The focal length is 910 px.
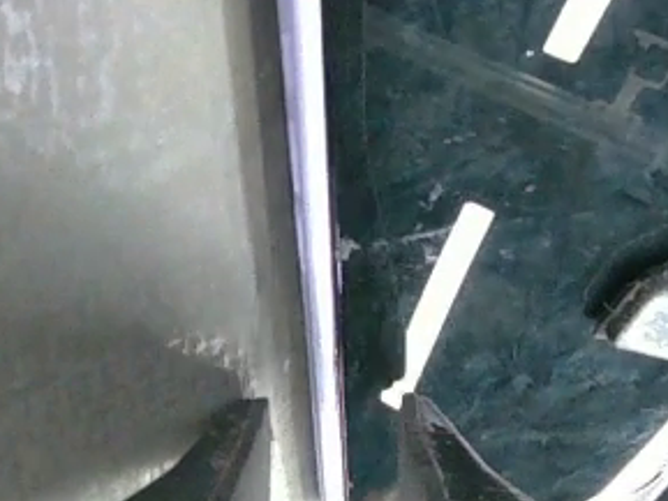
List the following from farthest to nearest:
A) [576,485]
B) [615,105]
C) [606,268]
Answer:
1. [576,485]
2. [606,268]
3. [615,105]

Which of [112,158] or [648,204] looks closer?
[112,158]

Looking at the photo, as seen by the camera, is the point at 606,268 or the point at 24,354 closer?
the point at 24,354

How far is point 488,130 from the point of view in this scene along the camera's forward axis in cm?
12.1

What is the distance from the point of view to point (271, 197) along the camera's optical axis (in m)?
0.128

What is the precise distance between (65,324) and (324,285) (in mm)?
40

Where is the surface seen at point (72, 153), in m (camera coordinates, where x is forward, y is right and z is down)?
(0.098, -0.028, -0.010)

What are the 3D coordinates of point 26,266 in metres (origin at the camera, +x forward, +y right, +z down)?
(0.100, -0.034, 0.002)

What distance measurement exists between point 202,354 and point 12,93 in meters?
0.054

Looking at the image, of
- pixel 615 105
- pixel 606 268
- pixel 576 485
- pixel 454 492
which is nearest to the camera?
pixel 454 492

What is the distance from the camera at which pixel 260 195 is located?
126 millimetres

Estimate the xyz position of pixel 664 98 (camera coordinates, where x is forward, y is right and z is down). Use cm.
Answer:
(12.6, 4.5, -2.1)

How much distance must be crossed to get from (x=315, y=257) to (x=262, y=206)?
0.010 m

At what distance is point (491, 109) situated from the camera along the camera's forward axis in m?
0.120

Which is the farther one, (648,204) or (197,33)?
(648,204)

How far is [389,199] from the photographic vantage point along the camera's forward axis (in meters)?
0.125

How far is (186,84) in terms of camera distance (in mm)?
106

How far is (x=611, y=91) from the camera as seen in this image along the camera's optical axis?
0.403ft

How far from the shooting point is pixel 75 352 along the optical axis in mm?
111

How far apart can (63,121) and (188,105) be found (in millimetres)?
18

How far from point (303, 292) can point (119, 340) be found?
3.2 centimetres

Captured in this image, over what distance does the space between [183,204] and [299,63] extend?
2.3 cm

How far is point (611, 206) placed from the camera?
13.7 centimetres
